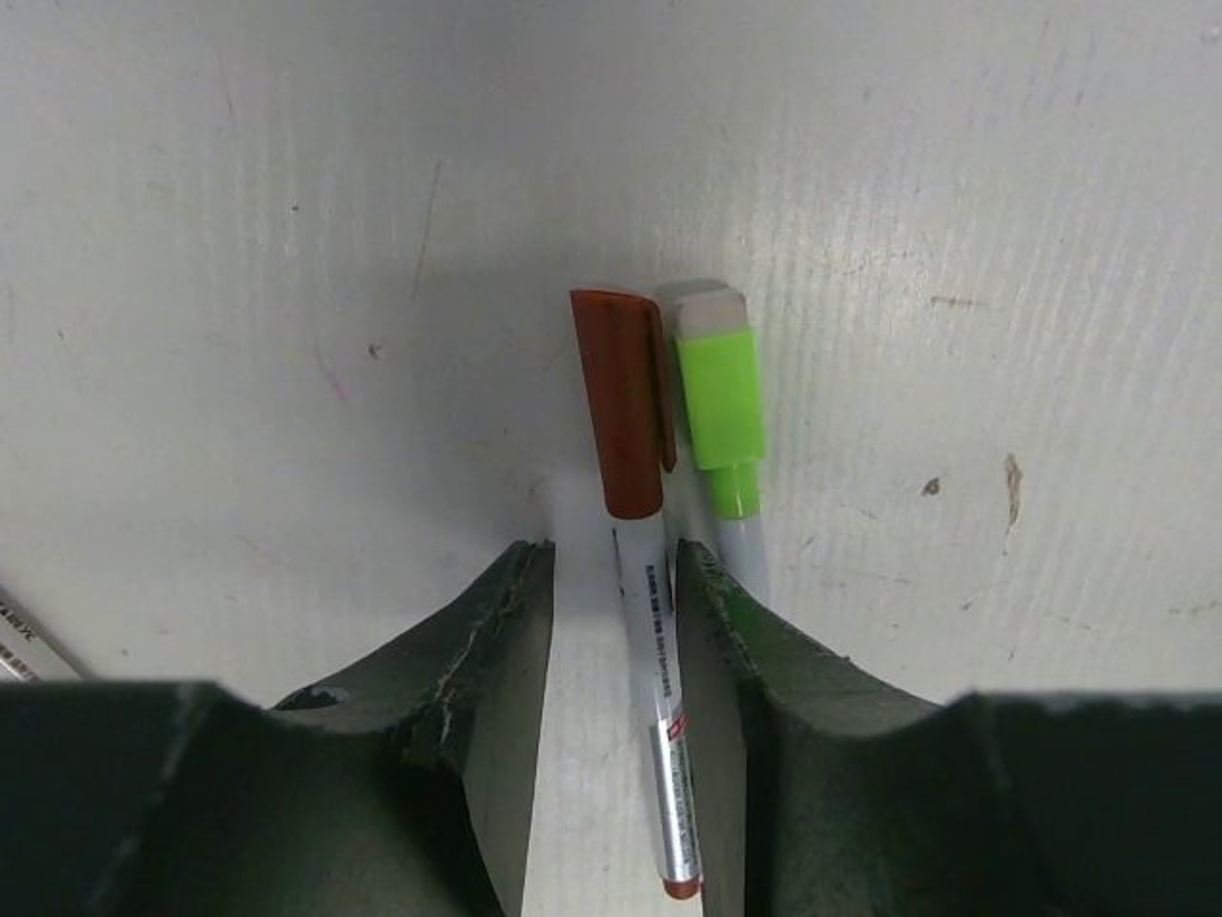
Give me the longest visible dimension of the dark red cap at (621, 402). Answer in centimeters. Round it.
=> About 4 centimeters, I think.
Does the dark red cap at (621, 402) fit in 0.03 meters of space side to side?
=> yes
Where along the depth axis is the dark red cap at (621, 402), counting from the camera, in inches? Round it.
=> I'd estimate 5 inches.
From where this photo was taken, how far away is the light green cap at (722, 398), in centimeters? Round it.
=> The depth is 13 centimeters.
